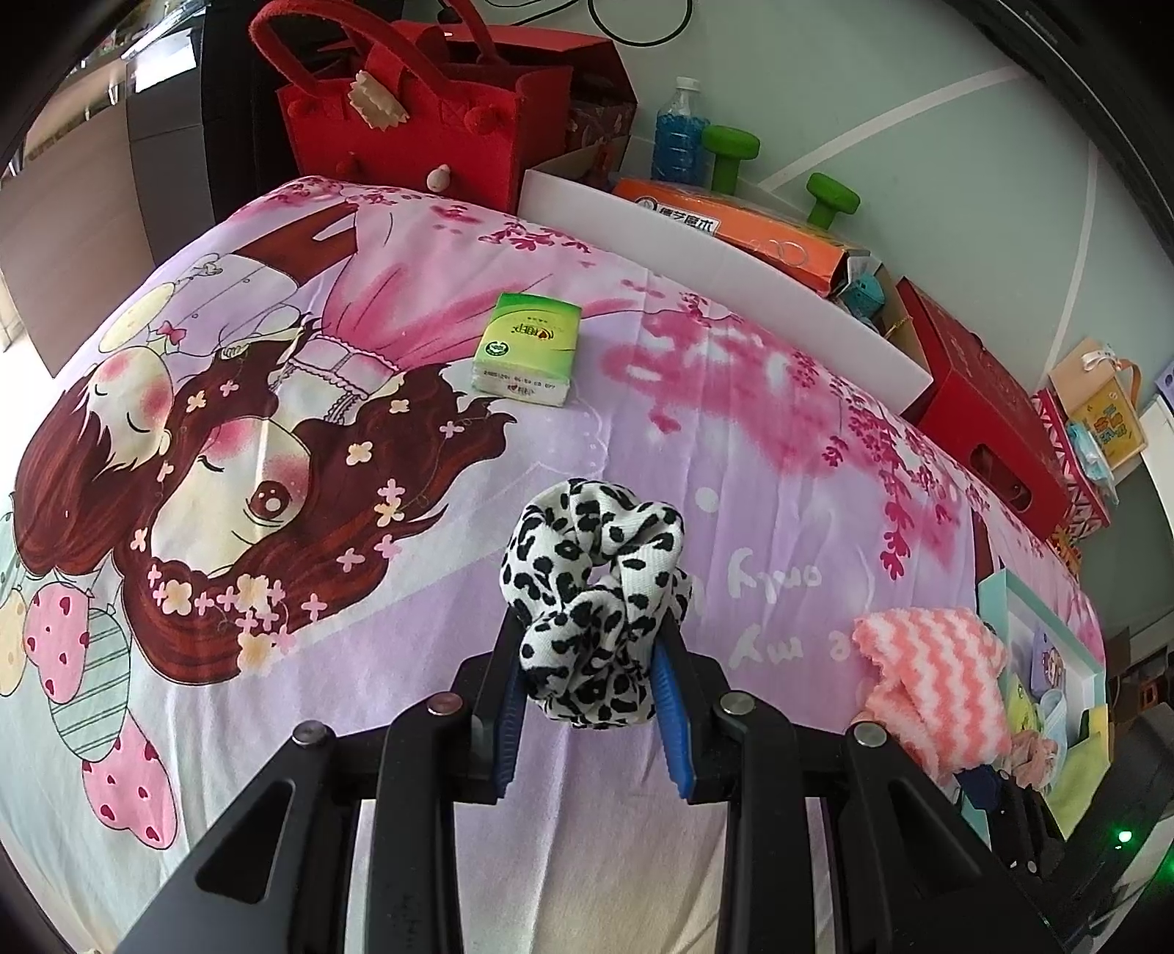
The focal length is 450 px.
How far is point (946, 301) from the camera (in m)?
0.467
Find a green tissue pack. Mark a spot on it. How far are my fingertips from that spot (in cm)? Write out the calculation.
Where the fingertips would meet: pixel (584, 622), depth: about 13.1 cm
Green tissue pack: pixel (523, 359), depth: about 20.5 cm
Ahead = object depth - fingertip depth = 20.5 - 13.1 = 7.4 cm
Right of the fingertips: about -2.9 cm
Down from the fingertips: about -10.4 cm
Straight-line distance = sqrt(ahead^2 + right^2 + down^2) = sqrt(7.4^2 + (-2.9)^2 + (-10.4)^2) = 13.1 cm
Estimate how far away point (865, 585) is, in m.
0.218
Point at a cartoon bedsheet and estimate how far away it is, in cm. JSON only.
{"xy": [266, 494], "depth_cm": 15.9}
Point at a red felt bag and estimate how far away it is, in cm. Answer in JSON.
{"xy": [458, 130], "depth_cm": 26.9}
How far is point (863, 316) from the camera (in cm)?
43.9
